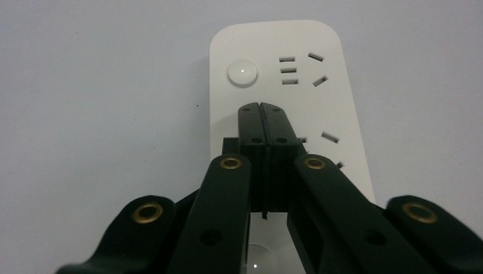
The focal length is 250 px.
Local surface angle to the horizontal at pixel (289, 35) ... 2°
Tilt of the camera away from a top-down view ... 20°
